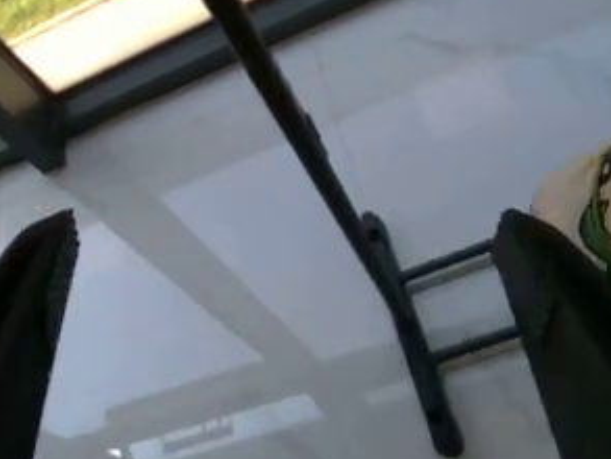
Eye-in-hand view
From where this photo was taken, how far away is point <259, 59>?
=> Approx. 51.5 centimeters.
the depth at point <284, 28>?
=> Approx. 116.1 centimeters.
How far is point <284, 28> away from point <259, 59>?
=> Approx. 67.9 centimeters.
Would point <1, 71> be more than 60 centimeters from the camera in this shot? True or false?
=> True.
